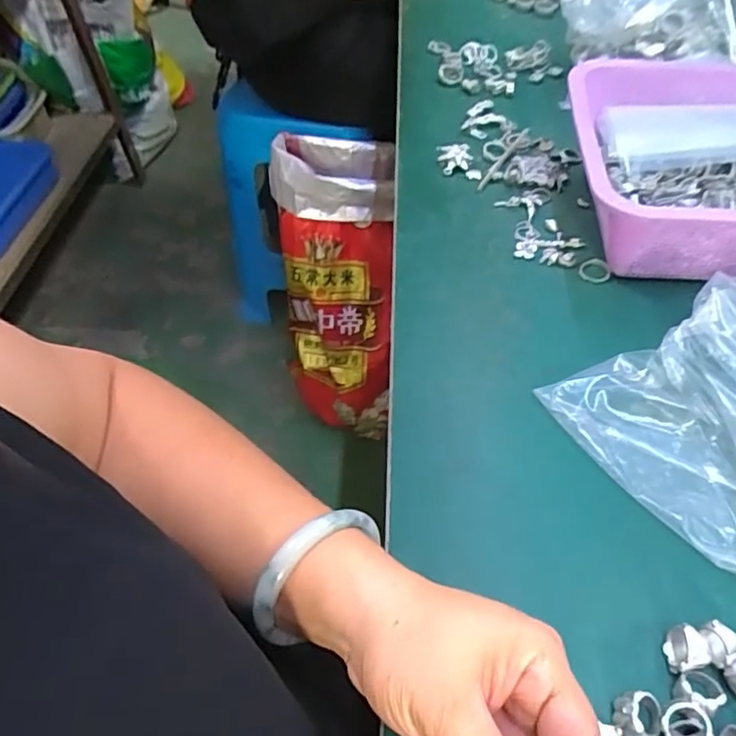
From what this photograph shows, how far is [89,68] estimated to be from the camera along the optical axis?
1657 mm

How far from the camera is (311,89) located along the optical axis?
102.0cm

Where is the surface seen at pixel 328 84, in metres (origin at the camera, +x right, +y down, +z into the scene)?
(-0.051, -0.429, 0.987)

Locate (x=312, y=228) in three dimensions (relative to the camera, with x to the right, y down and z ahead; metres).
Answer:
(-0.082, -0.222, 1.032)

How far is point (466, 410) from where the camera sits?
15.33 inches

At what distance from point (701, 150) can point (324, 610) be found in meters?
0.487

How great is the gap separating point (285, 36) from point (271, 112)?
0.686ft

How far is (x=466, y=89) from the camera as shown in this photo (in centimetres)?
66.6

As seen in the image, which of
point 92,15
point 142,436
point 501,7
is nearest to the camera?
point 142,436

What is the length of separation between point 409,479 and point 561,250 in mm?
242

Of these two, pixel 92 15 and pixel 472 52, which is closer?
pixel 472 52

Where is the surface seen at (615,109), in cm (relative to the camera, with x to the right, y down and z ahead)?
(22.2, -22.5, 52.6)

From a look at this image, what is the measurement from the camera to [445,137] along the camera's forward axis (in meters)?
0.611

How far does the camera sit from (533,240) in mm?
492

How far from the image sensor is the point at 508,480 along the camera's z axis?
0.360 metres

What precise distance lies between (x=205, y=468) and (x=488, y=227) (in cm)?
32.3

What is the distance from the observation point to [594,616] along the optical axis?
298 mm

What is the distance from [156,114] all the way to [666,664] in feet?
6.293

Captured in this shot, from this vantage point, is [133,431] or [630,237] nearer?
[133,431]

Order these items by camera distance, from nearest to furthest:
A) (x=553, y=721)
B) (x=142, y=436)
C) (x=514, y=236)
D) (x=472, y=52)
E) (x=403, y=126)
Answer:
1. (x=553, y=721)
2. (x=142, y=436)
3. (x=514, y=236)
4. (x=403, y=126)
5. (x=472, y=52)

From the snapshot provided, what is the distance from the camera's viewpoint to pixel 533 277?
46.6 cm

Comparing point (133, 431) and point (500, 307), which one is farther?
point (500, 307)

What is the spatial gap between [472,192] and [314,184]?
1.608ft
